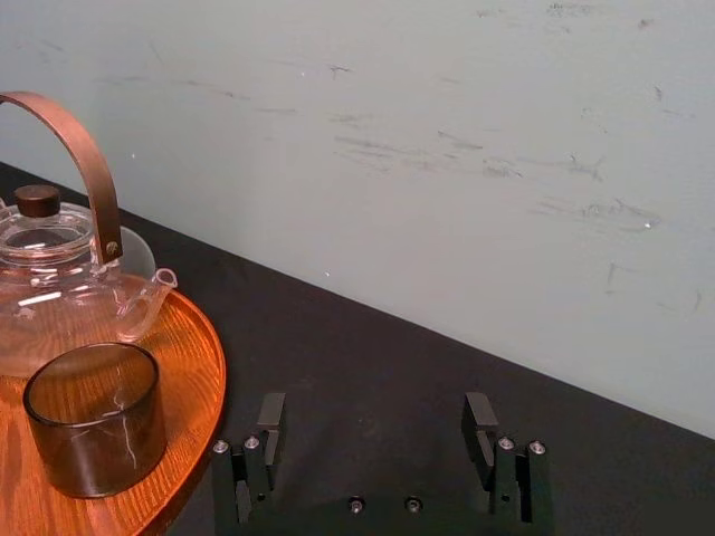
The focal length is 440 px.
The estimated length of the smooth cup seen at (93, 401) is 8.6 centimeters.
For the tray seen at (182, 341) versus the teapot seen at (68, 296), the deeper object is the tray.
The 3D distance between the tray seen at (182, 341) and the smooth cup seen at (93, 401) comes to 9.1 centimeters.
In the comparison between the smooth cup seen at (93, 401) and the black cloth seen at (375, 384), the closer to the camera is the smooth cup.
